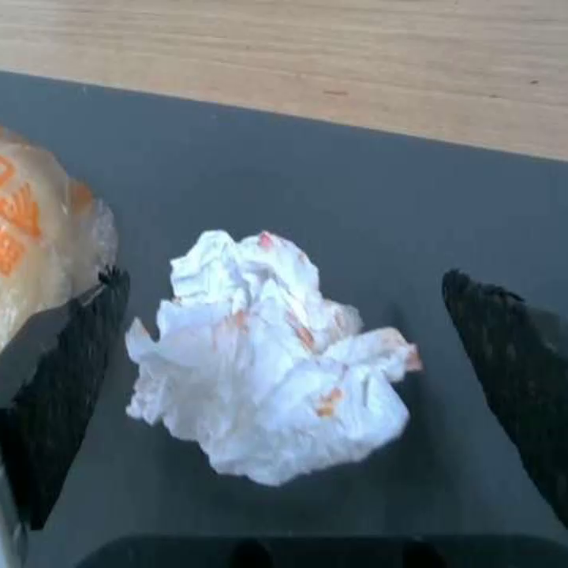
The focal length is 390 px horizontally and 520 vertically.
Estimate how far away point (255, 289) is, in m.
0.121
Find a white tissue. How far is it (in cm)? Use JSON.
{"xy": [259, 371], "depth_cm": 11.0}
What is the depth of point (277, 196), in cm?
17.3
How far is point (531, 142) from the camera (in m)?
0.185
